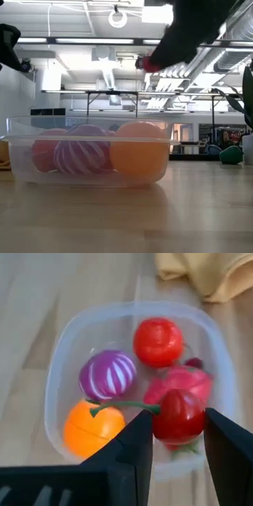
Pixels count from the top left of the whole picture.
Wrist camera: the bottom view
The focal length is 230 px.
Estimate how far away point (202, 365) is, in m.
0.254
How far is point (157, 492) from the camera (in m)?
0.217
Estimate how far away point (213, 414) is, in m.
0.099
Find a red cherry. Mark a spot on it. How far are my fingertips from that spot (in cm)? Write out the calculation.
Where the fingertips would meet: pixel (181, 419), depth: about 10.9 cm
Red cherry: pixel (178, 416), depth: about 9.6 cm
Forward = object depth - fingertip depth = 9.6 - 10.9 = -1.3 cm
Right of the fingertips: about -0.2 cm
Down from the fingertips: about -0.3 cm
Total distance = sqrt(forward^2 + right^2 + down^2) = sqrt((-1.3)^2 + (-0.2)^2 + (-0.3)^2) = 1.3 cm
